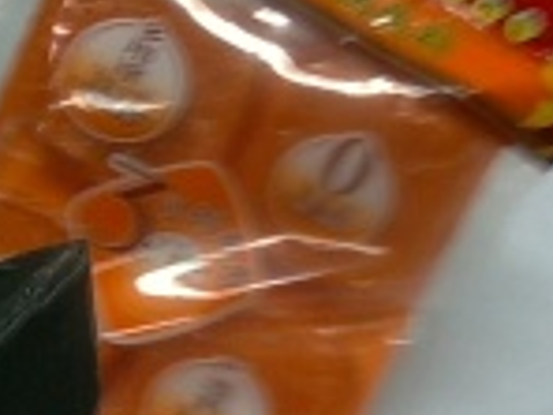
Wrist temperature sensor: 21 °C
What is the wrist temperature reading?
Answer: The wrist temperature sensor reads 21 °C.
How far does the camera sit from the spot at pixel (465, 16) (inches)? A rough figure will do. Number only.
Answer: 9
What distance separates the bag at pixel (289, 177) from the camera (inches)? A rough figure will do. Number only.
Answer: 9
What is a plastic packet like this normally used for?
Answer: Holding and protecting a product
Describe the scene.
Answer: A shiny, mostly orange plastic packet with pale round designs and a clear-outlined pitcher-like graphic lies on a whitish surface. Part of another colorful orange, red and green package shows at the top right, and a dark gripper-like shape enters from the left edge. The image is blurry, with bright glare on the plastic.
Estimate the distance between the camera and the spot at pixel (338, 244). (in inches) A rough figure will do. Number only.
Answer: 9
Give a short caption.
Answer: Close-up of a glossy orange packet
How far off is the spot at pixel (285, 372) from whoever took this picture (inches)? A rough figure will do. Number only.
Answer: 9
